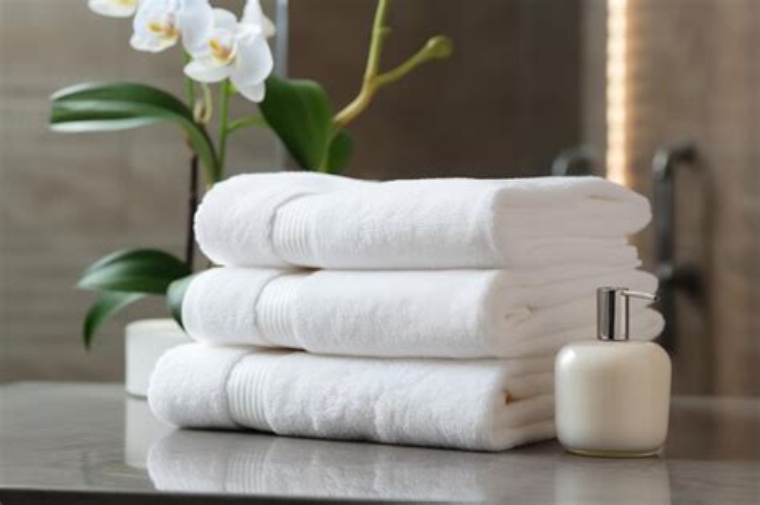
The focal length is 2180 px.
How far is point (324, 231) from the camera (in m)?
1.766
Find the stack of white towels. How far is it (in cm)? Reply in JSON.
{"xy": [395, 303], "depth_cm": 172.2}
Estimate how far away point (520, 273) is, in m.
1.723
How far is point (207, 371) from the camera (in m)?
1.840
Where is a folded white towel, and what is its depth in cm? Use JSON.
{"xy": [404, 311], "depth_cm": 171.5}
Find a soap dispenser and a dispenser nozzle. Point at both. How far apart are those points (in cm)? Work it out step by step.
Soap dispenser: pixel (613, 387), depth ≈ 167.8 cm
Dispenser nozzle: pixel (616, 311), depth ≈ 171.2 cm
Gap in the image plane ≈ 5.7 cm
Depth gap = 171.2 - 167.8 = 3.4 cm
Total distance = sqrt(gap in the image plane^2 + depth gap^2) = sqrt(5.7^2 + 3.4^2) = 6.6 cm
